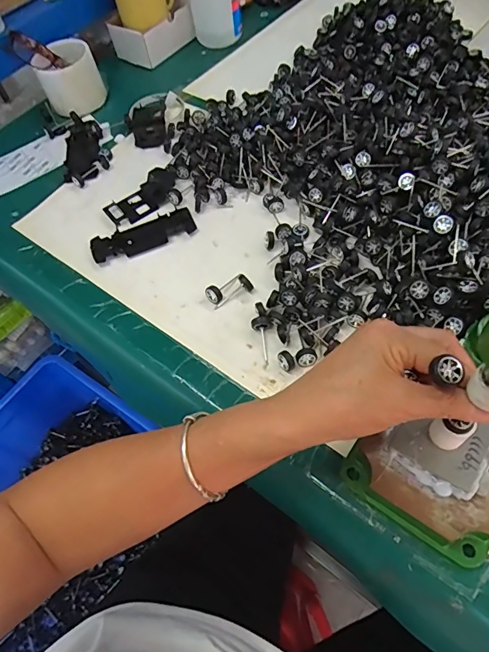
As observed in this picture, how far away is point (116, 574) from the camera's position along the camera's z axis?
49.0 cm

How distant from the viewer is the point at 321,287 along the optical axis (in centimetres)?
44.6

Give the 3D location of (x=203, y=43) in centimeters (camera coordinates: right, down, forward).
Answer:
(-7.0, -47.7, 74.6)

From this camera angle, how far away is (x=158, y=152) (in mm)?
606

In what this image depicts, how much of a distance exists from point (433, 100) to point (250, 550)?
0.586 metres

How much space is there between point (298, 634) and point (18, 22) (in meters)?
0.924

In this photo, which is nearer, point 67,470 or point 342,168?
point 67,470

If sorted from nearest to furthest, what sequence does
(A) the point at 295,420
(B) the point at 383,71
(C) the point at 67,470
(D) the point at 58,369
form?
(A) the point at 295,420 → (C) the point at 67,470 → (B) the point at 383,71 → (D) the point at 58,369

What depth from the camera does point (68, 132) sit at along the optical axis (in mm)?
653

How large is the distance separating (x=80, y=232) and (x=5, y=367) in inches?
22.93

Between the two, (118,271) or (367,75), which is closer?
(118,271)

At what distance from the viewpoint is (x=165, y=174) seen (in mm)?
577

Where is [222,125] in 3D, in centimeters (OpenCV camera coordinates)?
(-3.1, -28.0, 61.7)

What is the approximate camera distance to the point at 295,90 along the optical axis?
60.3 cm

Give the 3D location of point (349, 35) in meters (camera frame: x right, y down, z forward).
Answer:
(0.157, -0.434, 0.663)

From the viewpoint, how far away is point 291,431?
0.907ft

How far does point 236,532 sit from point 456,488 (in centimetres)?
29.5

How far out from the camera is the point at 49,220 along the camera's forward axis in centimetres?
57.5

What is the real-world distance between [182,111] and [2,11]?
29.9 centimetres

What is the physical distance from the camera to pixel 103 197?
573 mm

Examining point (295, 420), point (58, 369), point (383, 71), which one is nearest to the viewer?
point (295, 420)

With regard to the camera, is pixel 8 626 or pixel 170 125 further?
pixel 170 125

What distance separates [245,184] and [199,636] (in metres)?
0.483
